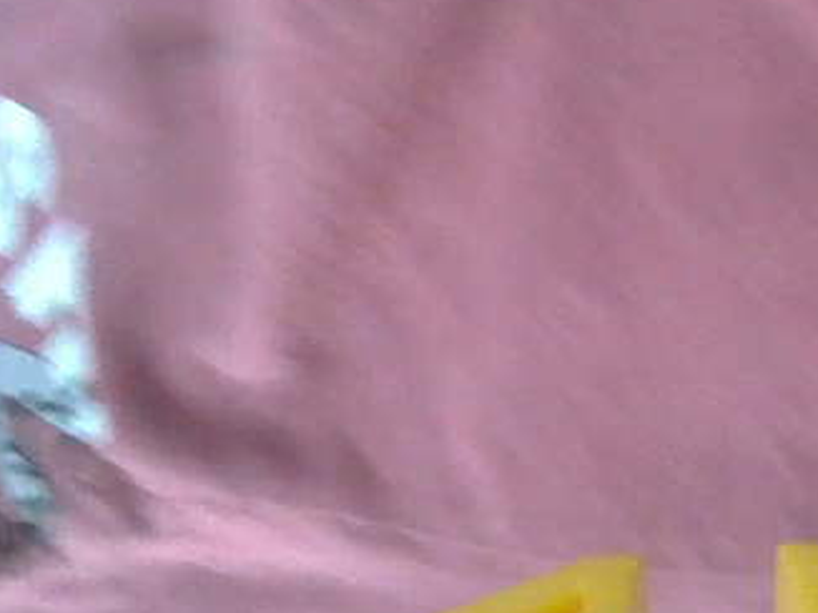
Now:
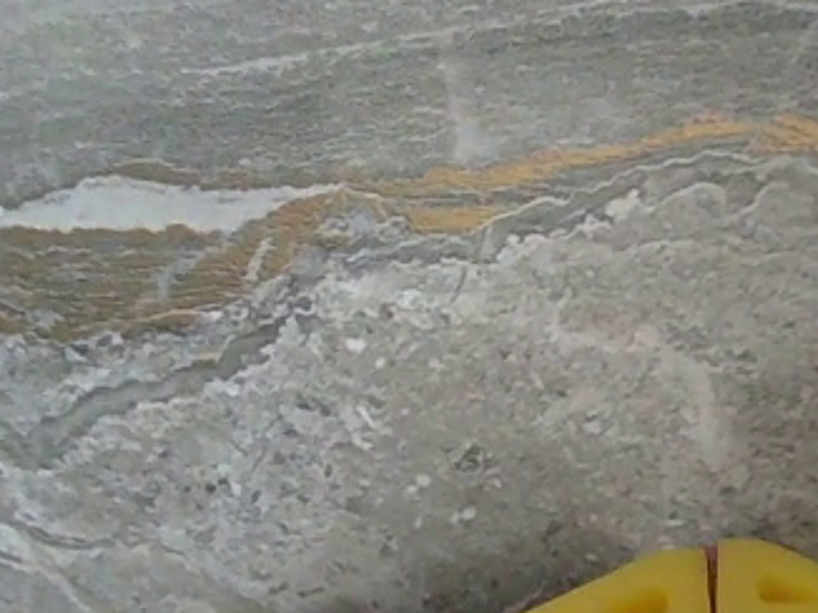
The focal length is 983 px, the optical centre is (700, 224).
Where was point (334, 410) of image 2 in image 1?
out of view
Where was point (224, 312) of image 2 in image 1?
out of view
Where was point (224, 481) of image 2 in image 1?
out of view
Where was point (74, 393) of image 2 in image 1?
out of view
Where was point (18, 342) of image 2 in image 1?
out of view
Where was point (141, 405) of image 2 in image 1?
out of view
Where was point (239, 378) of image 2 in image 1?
out of view
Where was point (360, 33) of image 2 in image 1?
out of view
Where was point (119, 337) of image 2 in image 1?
out of view
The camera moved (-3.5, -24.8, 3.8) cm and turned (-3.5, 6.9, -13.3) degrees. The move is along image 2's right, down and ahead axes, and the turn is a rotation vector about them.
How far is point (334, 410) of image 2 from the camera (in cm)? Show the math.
Same point in image 1: out of view, so can't triangulate
Estimated depth: about 11.2 cm
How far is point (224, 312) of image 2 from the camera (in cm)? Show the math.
Same point in image 1: out of view, so can't triangulate
Estimated depth: about 11.7 cm
